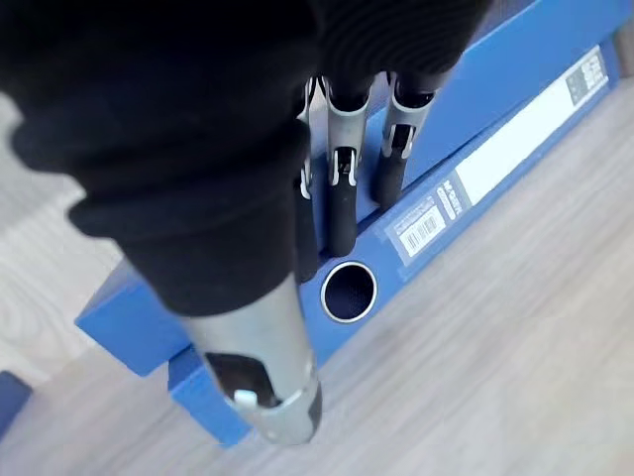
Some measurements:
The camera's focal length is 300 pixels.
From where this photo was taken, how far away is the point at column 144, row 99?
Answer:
38 millimeters.
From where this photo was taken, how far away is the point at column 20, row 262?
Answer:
284 millimeters.
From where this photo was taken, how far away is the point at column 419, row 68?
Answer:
71 millimeters.
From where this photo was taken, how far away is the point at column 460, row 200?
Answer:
157 millimeters.
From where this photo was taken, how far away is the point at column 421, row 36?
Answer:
62 millimeters.
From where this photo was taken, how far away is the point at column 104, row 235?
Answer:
48 millimeters.
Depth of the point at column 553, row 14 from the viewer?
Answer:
150 millimeters.
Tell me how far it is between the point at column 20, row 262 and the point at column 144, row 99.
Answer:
356 millimeters.
